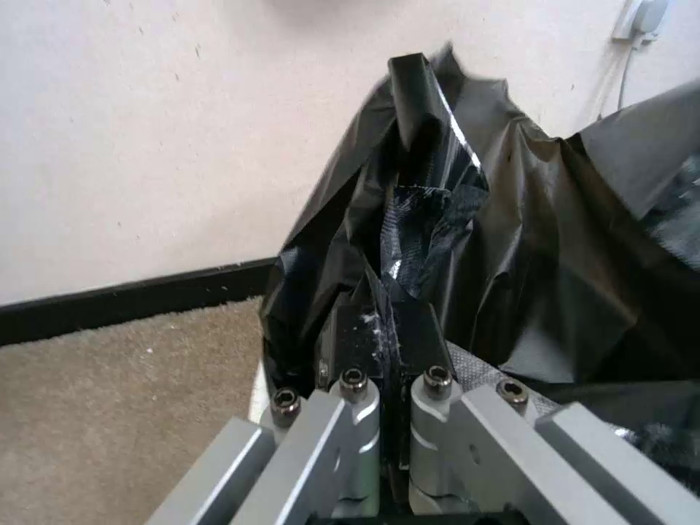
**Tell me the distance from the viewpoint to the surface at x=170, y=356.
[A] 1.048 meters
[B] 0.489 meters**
[B]

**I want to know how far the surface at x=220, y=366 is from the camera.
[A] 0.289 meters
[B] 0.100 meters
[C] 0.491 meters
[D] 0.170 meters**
[C]

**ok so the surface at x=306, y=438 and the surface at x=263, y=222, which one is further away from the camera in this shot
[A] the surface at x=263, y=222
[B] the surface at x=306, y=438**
[A]

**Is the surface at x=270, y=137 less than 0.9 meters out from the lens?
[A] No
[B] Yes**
[B]

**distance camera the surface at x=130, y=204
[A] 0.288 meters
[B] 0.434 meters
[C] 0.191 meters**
[B]

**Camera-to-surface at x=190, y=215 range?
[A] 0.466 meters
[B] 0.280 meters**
[A]

